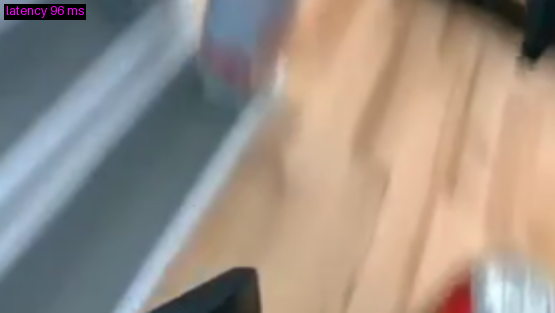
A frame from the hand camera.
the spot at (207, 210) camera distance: 0.443 m
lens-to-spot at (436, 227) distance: 0.478 m
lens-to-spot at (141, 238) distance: 0.376 m
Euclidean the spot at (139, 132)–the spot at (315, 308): 0.163 m
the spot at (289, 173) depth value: 0.479 m
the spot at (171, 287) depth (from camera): 0.402 m
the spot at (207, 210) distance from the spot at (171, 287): 0.063 m
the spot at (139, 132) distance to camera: 0.422 m
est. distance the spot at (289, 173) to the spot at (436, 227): 0.125 m
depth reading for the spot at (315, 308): 0.413 m
